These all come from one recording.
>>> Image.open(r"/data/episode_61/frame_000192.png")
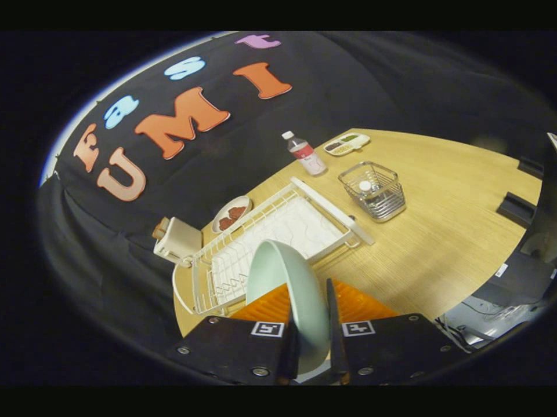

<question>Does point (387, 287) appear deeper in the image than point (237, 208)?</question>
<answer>No</answer>
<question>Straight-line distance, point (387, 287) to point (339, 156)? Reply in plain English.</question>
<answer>The distance separating point (387, 287) and point (339, 156) is roughly 50.2 cm.</answer>
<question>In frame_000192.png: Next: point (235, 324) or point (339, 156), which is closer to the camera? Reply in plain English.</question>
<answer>Of the two, point (235, 324) and point (339, 156), the one nearest the camera is point (235, 324).</answer>
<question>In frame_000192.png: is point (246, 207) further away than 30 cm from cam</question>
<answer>Yes</answer>
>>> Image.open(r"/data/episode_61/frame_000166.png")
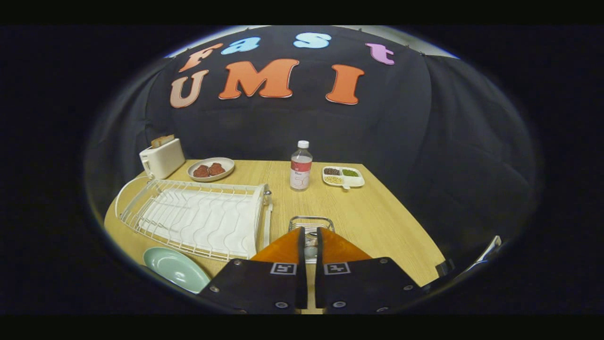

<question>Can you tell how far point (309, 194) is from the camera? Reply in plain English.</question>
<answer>The depth of point (309, 194) is 47.9 cm.</answer>
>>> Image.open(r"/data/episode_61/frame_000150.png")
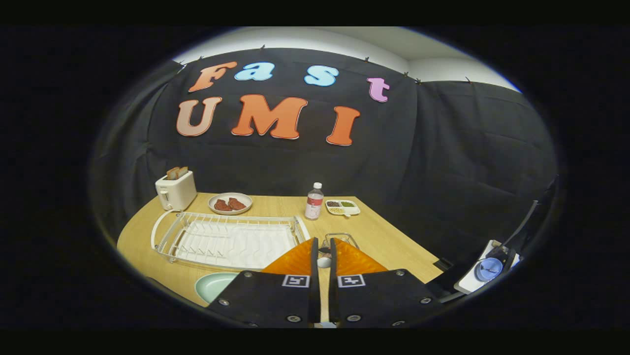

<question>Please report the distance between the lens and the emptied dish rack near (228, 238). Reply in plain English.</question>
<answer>Relative to the camera, the emptied dish rack near (228, 238) sits at a depth of 42.9 cm.</answer>
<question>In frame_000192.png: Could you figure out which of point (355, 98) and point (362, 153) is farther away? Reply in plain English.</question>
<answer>For point (355, 98) versus point (362, 153), the deeper object is point (355, 98).</answer>
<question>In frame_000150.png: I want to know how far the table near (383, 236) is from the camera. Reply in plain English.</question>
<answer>The table near (383, 236) appears at a camera distance of 60.4 cm.</answer>
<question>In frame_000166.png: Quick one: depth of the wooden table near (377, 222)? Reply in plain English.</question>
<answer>The z-distance from the camera to the wooden table near (377, 222) is 37.6 cm.</answer>
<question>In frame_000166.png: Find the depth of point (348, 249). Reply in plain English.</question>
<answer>The distance between the lens and point (348, 249) is 9.3 cm.</answer>
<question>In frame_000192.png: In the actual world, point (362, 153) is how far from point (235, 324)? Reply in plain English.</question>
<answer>The actual distance between point (362, 153) and point (235, 324) is close to 56.6 cm.</answer>
